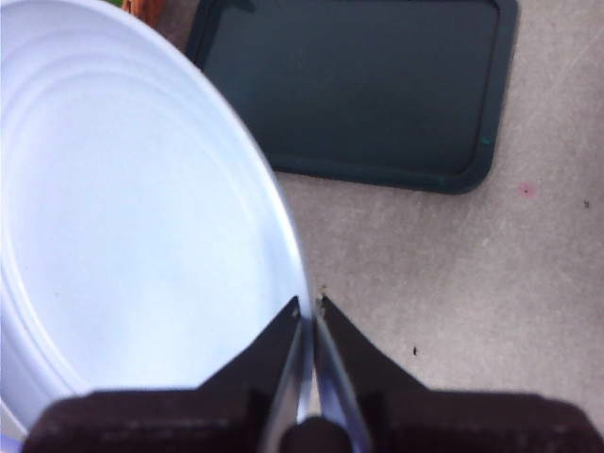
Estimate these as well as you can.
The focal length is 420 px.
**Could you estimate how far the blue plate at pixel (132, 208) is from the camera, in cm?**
17.3

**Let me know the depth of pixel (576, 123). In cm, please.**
29.3

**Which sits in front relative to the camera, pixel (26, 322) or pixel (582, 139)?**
pixel (26, 322)

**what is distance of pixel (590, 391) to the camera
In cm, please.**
26.1

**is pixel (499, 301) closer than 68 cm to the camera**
Yes

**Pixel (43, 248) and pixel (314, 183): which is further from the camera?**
pixel (314, 183)

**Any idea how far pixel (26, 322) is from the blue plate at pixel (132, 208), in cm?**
9.3

